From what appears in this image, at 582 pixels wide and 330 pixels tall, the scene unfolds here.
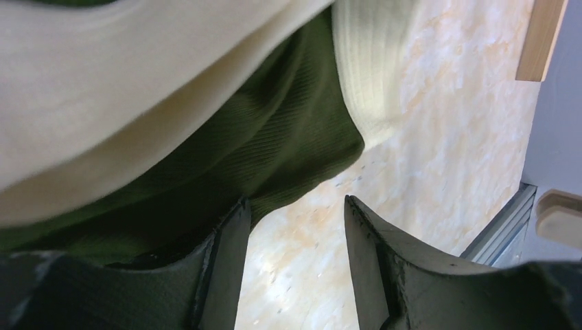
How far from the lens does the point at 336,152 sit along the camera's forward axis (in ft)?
0.588

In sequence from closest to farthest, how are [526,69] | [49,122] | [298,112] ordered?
1. [49,122]
2. [298,112]
3. [526,69]

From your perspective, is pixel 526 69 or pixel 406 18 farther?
pixel 526 69

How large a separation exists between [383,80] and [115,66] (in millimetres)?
153

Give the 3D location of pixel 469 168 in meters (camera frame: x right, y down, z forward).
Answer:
(0.190, 0.004, 0.322)

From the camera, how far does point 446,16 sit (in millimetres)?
215

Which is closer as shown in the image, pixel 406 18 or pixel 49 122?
pixel 49 122

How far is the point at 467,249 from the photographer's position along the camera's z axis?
0.407 m

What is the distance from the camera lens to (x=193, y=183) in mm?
127

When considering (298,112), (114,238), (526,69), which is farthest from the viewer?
(526,69)

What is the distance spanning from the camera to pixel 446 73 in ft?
0.781

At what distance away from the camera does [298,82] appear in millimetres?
144

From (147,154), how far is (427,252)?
0.326 ft

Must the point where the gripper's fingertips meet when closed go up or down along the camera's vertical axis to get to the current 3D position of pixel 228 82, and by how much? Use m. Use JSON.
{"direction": "up", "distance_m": 0.053}

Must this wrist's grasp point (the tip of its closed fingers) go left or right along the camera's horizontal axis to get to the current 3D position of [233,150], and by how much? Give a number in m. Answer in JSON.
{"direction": "left", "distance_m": 0.028}

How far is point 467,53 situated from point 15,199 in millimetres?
299

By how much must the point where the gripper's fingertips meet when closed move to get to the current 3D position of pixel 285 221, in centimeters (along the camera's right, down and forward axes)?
(-0.6, 1.5, 2.9)

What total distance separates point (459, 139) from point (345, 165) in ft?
0.533

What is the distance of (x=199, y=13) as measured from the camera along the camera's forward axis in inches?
4.26

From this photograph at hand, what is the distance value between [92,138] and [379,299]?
0.104 m

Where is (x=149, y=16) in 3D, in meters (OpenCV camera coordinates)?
(-0.050, -0.051, 0.101)

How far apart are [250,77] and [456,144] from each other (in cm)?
23.5

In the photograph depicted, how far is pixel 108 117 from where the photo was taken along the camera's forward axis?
0.100m

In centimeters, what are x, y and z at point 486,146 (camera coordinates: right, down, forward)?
(21.5, -2.1, 33.3)

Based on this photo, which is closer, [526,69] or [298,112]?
[298,112]

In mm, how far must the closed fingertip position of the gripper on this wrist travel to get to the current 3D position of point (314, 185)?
31

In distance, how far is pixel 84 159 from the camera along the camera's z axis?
0.098 metres
